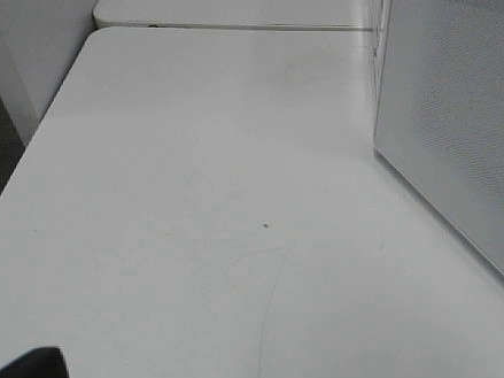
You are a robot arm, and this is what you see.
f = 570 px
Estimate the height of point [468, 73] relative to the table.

Its height is 14.2 cm.

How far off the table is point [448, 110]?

Its height is 10.4 cm.

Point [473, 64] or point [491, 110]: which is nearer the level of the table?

It's point [491, 110].

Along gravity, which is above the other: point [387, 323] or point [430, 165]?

It's point [430, 165].

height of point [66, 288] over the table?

Its height is 0.0 cm.

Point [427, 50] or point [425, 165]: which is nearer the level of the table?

It's point [425, 165].

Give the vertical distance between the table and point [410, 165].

Its height is 2.8 cm.

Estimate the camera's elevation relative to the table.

It's 36.4 cm up.

